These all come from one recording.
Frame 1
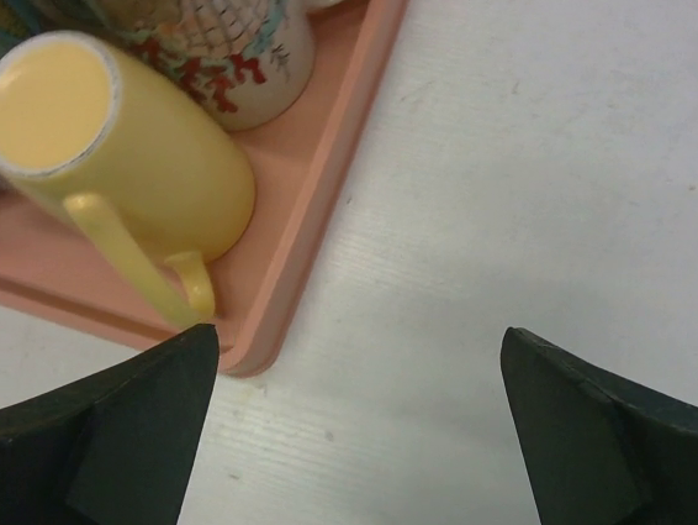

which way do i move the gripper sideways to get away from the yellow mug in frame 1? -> Right
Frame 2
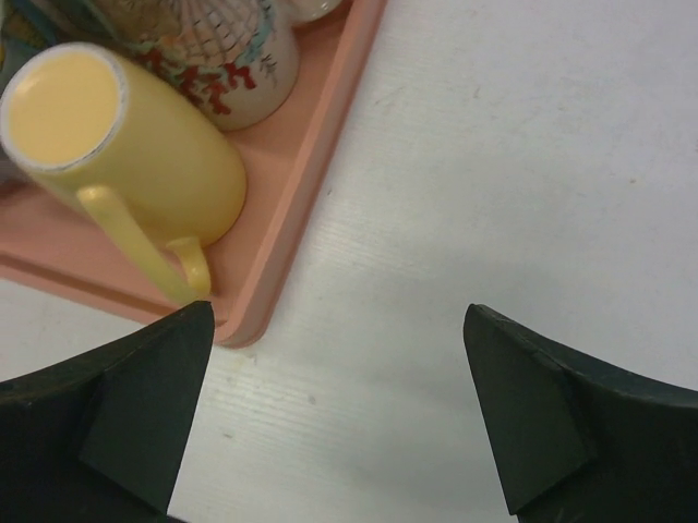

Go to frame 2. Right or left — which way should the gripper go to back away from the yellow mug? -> Right
